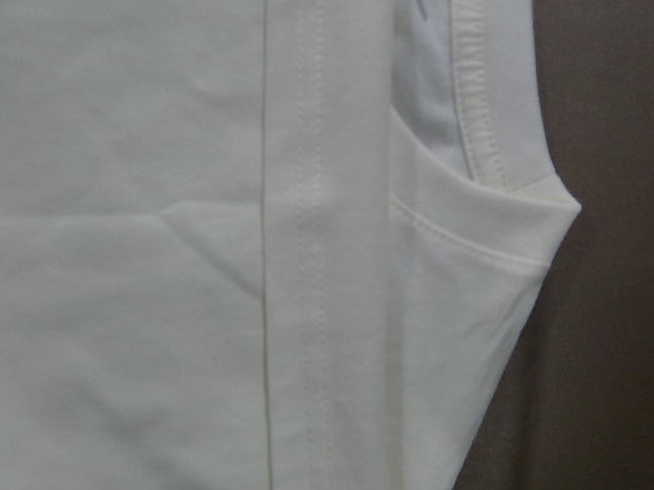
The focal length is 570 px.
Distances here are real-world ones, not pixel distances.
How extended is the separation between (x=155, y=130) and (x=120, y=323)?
6.5 centimetres

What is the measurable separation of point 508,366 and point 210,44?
148 mm

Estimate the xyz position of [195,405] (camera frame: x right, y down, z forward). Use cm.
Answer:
(-4.4, 5.4, 19.5)

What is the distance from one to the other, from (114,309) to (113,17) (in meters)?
0.094

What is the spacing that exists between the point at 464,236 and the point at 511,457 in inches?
3.17

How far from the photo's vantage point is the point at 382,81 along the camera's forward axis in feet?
0.624

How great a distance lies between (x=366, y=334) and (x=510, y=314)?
5.0cm

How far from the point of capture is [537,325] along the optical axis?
0.650ft

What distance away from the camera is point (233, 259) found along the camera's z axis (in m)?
0.195

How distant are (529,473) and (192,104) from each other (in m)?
0.172

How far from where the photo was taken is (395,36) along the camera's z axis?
191 mm

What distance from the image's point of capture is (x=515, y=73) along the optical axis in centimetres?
19.3

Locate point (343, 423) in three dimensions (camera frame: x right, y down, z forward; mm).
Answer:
(6, 61, 195)

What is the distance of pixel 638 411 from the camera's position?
0.649ft

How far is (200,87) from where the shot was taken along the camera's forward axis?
0.625ft

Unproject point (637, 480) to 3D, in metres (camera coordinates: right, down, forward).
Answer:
(0.111, 0.085, 0.198)

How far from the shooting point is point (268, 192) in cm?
19.4

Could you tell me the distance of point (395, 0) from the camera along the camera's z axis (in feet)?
0.621
